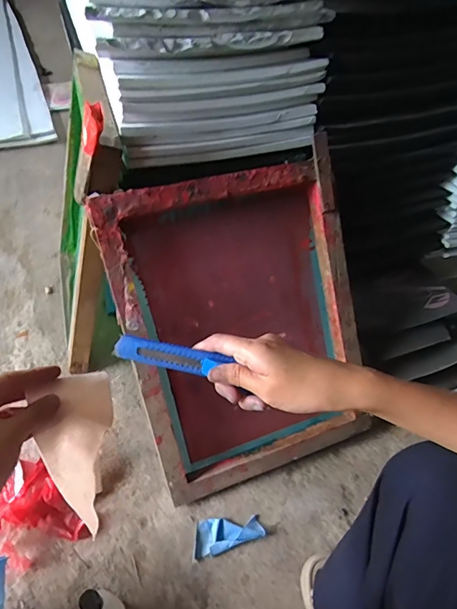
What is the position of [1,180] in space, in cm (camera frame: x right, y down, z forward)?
(-67.0, -36.3, 129.7)

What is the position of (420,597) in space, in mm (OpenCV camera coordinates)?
(145, 222, 307)

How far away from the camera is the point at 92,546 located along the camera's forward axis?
0.619 m

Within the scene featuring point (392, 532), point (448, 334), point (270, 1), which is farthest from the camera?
point (448, 334)

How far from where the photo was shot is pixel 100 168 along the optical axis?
555mm

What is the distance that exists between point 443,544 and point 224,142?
561mm

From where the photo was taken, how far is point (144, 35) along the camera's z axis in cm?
52.3

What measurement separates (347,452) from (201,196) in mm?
504

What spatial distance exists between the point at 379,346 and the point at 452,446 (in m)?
0.506

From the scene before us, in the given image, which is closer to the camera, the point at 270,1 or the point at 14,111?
the point at 270,1

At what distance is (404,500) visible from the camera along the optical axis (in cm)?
32.0

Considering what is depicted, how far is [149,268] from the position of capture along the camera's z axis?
622 millimetres

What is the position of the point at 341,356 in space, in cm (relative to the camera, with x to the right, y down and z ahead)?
(19.1, 8.8, 71.1)

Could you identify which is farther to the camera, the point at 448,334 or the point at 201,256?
the point at 448,334

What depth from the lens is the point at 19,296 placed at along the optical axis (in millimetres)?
975

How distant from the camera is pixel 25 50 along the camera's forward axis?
2.020 m

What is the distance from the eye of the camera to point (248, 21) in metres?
0.552

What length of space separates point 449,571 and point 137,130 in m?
0.589

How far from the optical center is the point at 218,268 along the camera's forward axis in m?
0.656

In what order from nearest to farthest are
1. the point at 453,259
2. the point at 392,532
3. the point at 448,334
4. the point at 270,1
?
1. the point at 392,532
2. the point at 270,1
3. the point at 448,334
4. the point at 453,259

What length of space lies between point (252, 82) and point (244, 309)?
1.054 ft

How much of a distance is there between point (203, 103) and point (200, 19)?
10.4 centimetres

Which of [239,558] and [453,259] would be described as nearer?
[239,558]
